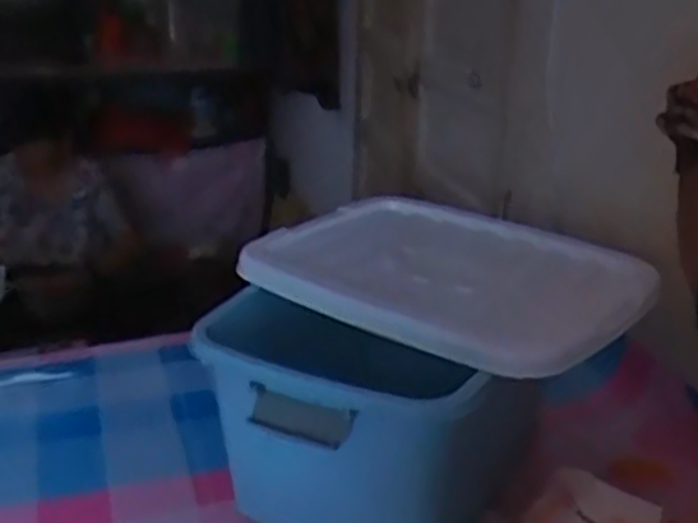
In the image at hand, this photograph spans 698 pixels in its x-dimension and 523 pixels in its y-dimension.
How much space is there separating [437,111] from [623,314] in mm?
750

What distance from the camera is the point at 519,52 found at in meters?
1.172

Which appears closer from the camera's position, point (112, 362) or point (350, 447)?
point (350, 447)

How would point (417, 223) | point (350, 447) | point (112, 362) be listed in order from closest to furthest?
point (350, 447) < point (417, 223) < point (112, 362)

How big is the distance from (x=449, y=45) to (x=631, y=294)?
2.510ft

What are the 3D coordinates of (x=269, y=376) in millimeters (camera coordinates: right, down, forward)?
(-72, 105, 783)

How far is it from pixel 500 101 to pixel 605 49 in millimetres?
158

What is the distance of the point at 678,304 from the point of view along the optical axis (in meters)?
1.081

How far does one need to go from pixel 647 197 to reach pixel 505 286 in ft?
1.036

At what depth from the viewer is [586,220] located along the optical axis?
114.1 cm

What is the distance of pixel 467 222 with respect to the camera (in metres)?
1.031

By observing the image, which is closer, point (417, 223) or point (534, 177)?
point (417, 223)

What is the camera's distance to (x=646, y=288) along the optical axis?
0.856 meters

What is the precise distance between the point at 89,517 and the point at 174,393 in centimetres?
21.2

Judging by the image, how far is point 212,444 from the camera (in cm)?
102.6

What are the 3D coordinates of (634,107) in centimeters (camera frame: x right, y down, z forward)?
(37.7, -20.3, 112.8)

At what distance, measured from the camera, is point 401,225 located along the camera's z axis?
3.333 feet

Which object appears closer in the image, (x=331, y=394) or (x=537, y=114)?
(x=331, y=394)

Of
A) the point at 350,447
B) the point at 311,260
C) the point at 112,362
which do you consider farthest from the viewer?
the point at 112,362

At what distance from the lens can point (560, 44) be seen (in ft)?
3.608

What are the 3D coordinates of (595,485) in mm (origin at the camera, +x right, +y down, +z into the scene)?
(234, 213, 815)

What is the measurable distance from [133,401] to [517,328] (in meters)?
0.499

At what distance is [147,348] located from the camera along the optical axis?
1165 millimetres
